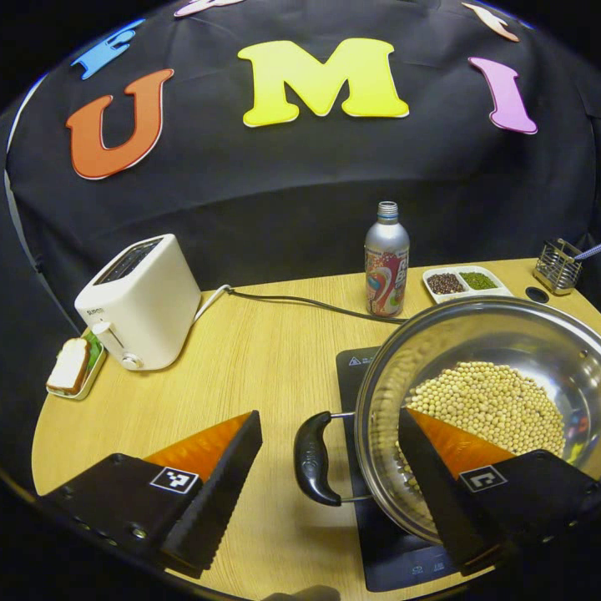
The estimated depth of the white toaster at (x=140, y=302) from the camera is 28 centimetres.
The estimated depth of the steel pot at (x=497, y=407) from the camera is 19 centimetres.
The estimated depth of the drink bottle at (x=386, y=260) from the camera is 33 centimetres.
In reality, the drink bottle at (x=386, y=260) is 6 centimetres wide.
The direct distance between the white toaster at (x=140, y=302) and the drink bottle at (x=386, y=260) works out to 32 centimetres.
